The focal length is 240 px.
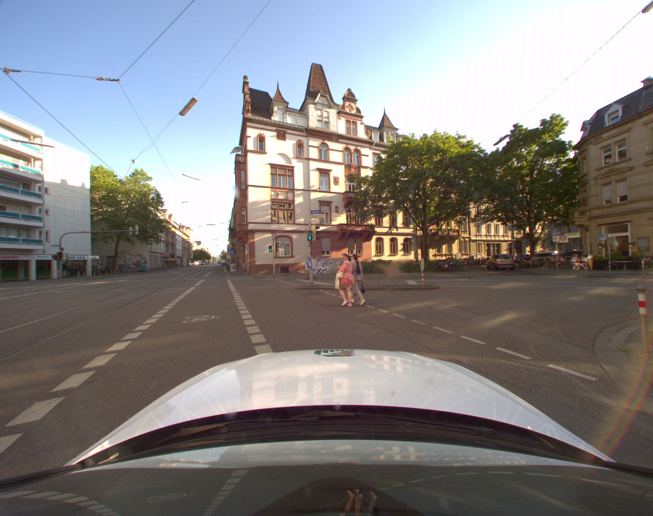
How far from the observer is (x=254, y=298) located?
9.84 m

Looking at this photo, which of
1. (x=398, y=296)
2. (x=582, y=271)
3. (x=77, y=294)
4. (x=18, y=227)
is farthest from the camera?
(x=18, y=227)

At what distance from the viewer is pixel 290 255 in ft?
94.1

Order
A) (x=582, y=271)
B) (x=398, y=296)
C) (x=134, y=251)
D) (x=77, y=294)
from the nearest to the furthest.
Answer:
(x=398, y=296) → (x=77, y=294) → (x=582, y=271) → (x=134, y=251)

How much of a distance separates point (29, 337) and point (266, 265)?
2181 centimetres

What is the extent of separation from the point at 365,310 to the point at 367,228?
24.9m

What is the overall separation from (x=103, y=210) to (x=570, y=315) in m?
68.3

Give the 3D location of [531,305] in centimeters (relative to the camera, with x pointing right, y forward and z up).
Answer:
(624, 761, -149)

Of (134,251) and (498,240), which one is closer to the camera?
(498,240)

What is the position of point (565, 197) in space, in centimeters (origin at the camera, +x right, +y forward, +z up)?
(2925, 3042, 723)

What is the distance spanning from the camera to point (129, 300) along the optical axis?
10419 mm

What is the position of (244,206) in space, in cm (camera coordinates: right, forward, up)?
(-990, 2794, 564)

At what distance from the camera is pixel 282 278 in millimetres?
21883

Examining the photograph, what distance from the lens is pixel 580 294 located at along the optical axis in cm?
926

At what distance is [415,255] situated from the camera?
3592 centimetres

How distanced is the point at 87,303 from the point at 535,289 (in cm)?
1898

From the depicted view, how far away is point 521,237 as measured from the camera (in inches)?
1825

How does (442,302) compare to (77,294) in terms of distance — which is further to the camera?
(77,294)

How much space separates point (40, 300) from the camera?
11.2m

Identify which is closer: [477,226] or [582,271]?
[582,271]

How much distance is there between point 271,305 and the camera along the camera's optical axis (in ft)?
26.8

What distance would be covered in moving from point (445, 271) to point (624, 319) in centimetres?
1701

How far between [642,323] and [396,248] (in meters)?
29.4
